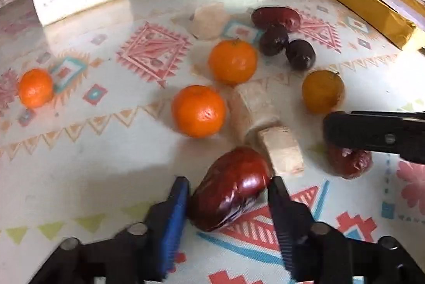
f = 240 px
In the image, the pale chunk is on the right.
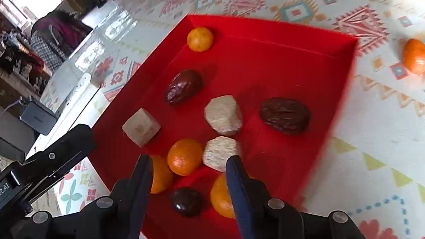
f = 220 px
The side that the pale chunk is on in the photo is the left.
